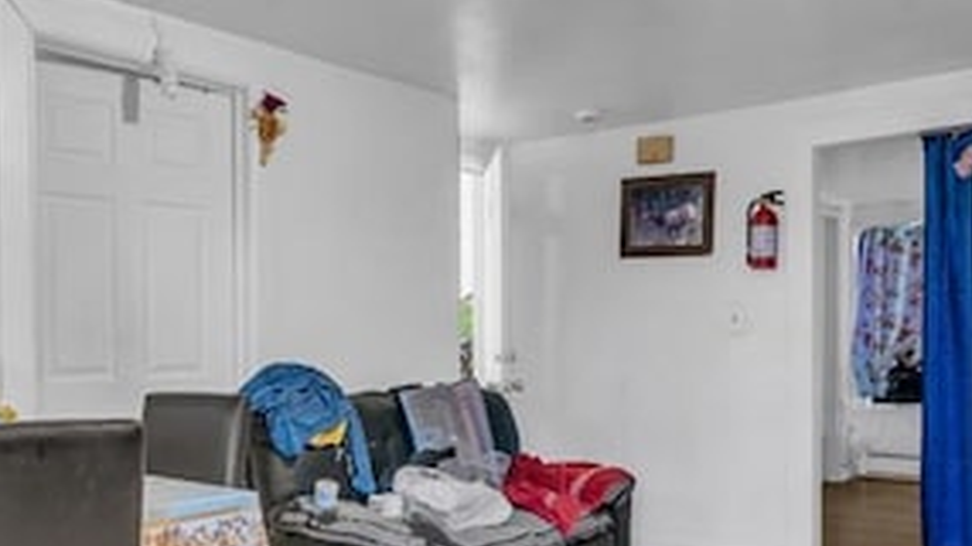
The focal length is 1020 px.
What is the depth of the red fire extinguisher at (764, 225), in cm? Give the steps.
Edges: (766, 191), (759, 270)
Real size ~ 37.0 cm
Size in pixels = sqrt((766 - 759)**2 + (270 - 191)**2) = 79 px
Distance from the camera = focal length * real size / size in pixels = 1020 * 37.0 / 79 = 477.7 cm
